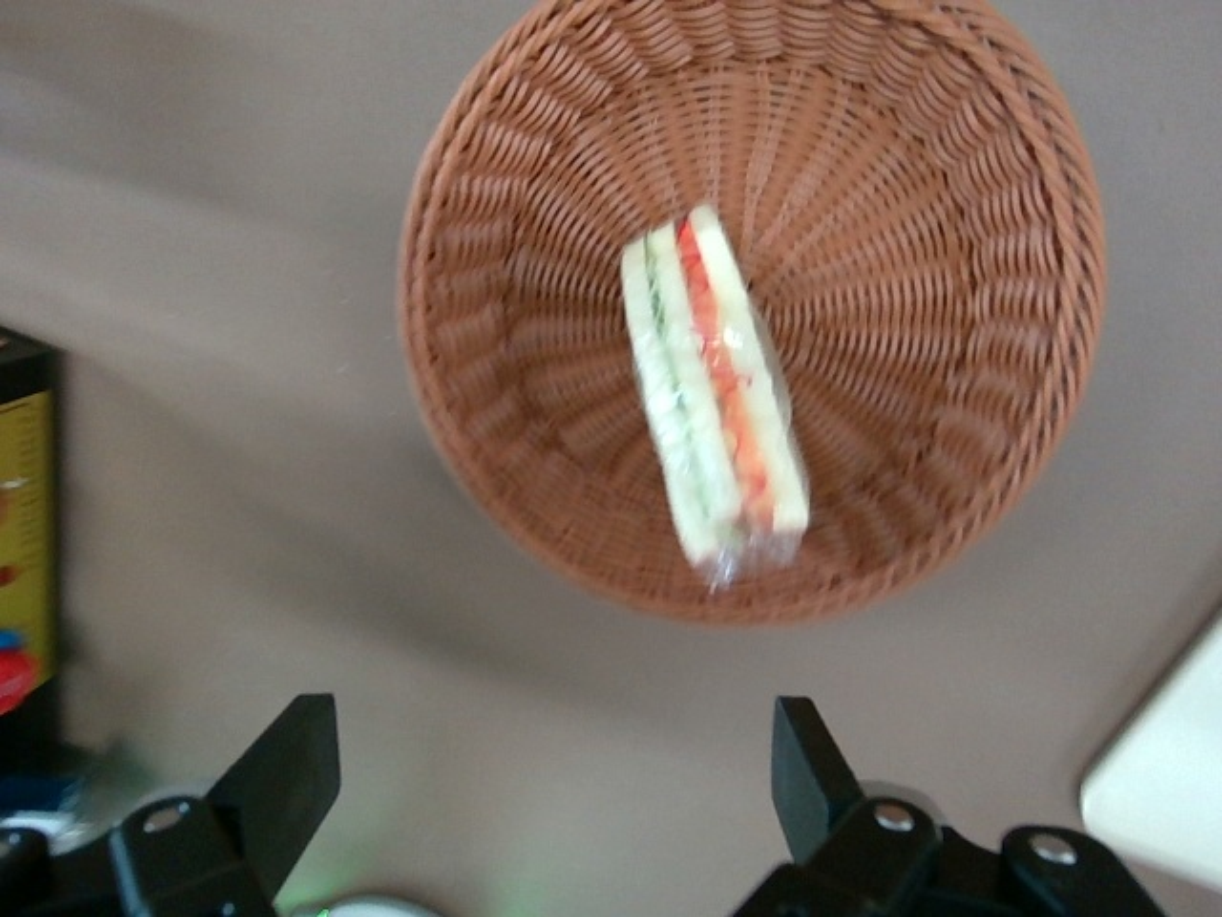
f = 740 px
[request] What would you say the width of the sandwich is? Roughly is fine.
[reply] 2 in
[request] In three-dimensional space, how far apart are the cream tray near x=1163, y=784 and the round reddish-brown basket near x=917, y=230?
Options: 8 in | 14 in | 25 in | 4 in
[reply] 14 in
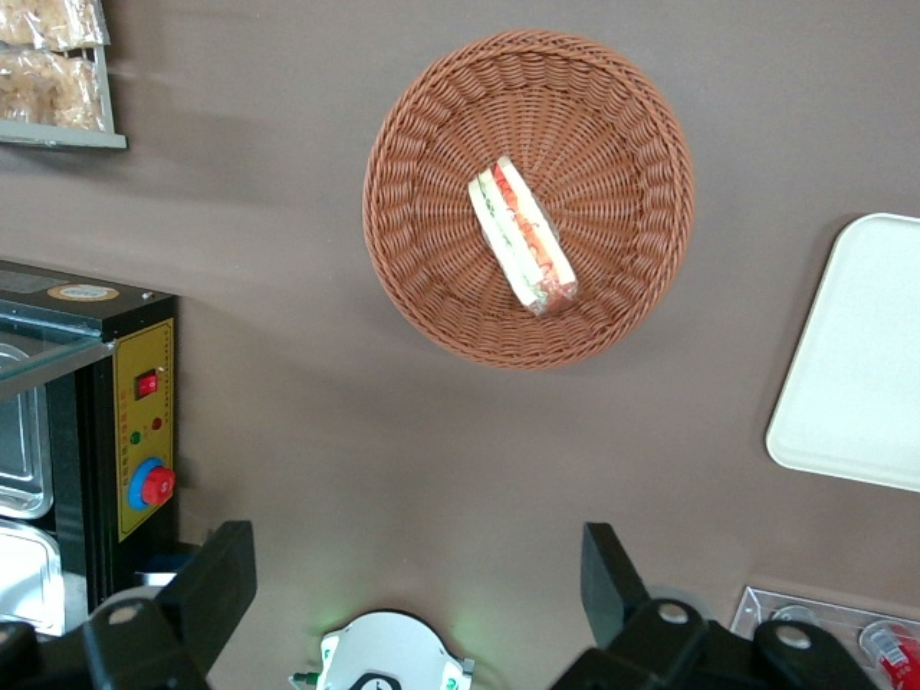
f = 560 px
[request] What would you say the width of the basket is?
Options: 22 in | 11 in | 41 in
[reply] 11 in
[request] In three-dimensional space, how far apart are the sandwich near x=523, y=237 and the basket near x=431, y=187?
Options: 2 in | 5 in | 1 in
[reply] 5 in
